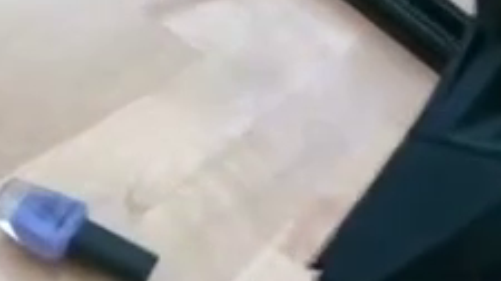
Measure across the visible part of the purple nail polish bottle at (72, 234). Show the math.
Actual size ≈ 2.0 cm
Edge pixels: (63, 258), (84, 206)
Size in pixels = √((84 - 63)² + (258 - 206)²) = 56 px
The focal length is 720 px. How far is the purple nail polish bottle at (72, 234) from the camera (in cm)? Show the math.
Distance from the camera = focal length · actual size / size in pixels = 720 · 2.0 / 56 = 25.7 cm
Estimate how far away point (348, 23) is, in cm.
49.6
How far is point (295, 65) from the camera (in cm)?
43.1
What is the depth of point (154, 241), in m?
0.298
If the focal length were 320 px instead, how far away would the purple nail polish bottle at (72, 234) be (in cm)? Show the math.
Distance from the camera = focal length · actual size / size in pixels = 320 · 2.0 / 56 = 11.4 cm
